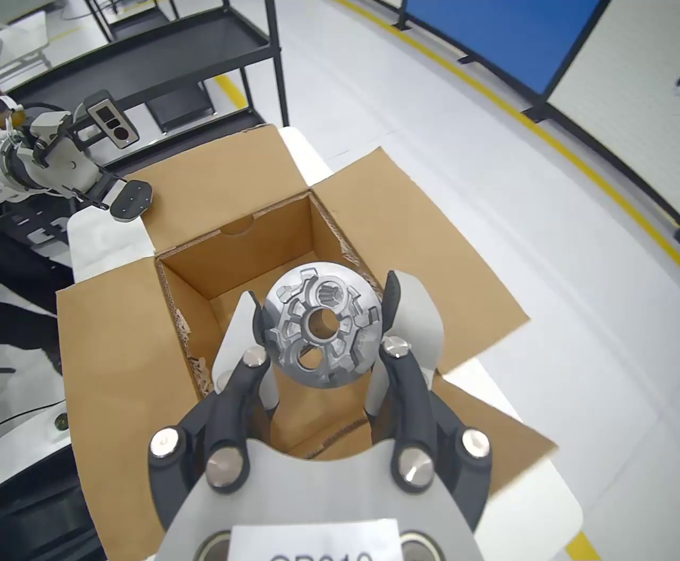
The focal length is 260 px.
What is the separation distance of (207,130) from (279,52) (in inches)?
21.16

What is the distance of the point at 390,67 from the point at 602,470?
8.645ft

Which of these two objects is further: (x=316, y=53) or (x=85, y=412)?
(x=316, y=53)

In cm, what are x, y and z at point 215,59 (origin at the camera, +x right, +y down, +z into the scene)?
(-29.1, -57.3, 59.6)

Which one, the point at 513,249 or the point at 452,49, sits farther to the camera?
the point at 452,49

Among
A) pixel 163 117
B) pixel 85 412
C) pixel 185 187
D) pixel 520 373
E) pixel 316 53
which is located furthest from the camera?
pixel 316 53

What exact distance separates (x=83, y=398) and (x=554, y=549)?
620 millimetres

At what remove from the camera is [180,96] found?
1.559 m

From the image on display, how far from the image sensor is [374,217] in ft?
1.096

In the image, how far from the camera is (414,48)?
1975 mm

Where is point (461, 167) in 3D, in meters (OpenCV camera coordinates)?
(0.765, -0.710, 1.470)

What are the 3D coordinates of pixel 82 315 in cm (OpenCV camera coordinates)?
(-28.1, 3.0, 28.0)

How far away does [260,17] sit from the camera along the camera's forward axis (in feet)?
6.665

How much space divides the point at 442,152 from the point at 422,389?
179.1cm

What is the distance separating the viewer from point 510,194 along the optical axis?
1.398m

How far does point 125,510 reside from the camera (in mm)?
211

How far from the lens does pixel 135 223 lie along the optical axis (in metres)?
0.541

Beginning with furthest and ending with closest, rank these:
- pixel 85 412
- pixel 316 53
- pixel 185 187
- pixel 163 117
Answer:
pixel 316 53
pixel 163 117
pixel 185 187
pixel 85 412

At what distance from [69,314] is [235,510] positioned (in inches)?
14.14

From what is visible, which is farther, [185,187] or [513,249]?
[513,249]

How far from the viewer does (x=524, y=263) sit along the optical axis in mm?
1232

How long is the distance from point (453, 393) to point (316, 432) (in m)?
0.233

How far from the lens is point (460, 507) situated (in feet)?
0.196
